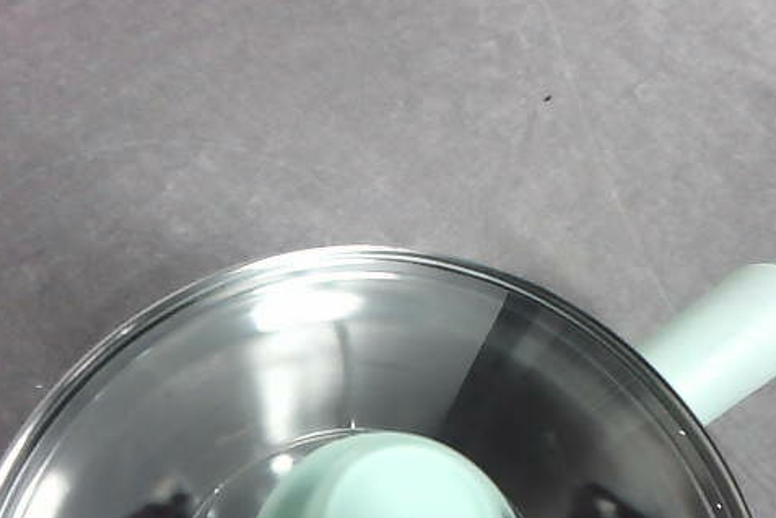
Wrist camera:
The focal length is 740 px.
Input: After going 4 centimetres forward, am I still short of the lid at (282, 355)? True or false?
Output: True
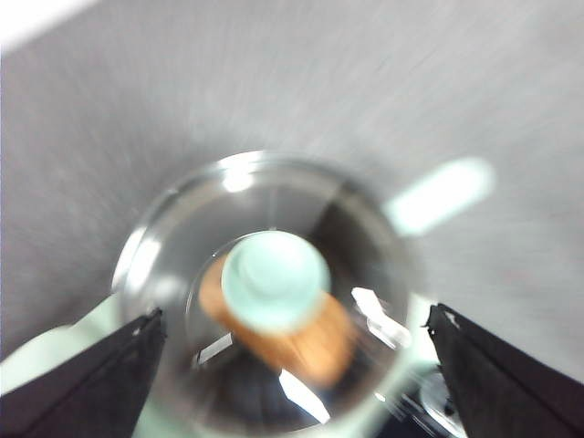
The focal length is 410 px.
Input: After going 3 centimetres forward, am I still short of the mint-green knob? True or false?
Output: True
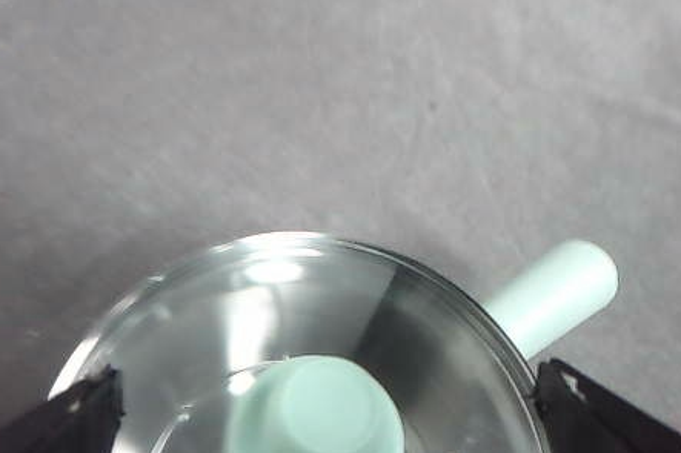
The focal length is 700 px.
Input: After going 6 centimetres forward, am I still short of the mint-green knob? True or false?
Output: False
